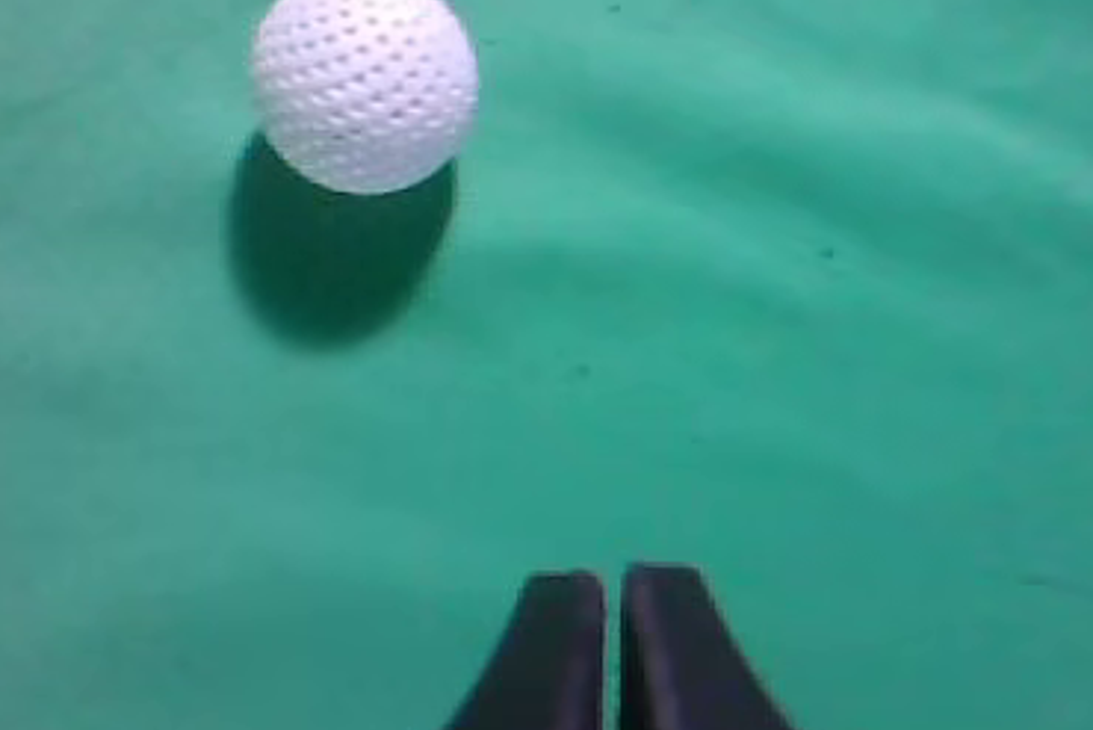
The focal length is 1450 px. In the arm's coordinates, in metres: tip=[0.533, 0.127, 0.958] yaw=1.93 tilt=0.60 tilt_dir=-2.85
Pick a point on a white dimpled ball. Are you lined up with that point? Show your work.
White dimpled ball: at (364, 60)
Going straight down, the gripper lands at: (574, 660)
Error right in the picture ~ -0.038 m
Error up in the picture ~ 0.096 m
Picture right, in the arm's axes = (cos(yaw), sin(yaw)) = (cos(1.93), sin(1.93)) = (-0.352, 0.936)
Picture up, in the arm's axes = (-sin(yaw), cos(yaw)) = (-0.936, -0.352)
Move = error right * picture right + error up * picture up = -0.038 * (-0.352, 0.936) + 0.096 * (-0.936, -0.352) = (-0.076, -0.069) m
Goal = tip + move = (0.533, 0.127) + (-0.076, -0.069) = (0.457, 0.058) m
Length of the move = sqrt((-0.076)**2 + (-0.069)**2) = 0.103 m
Lined up (within 0.02 m)? 0.103 >= 0.02, so no
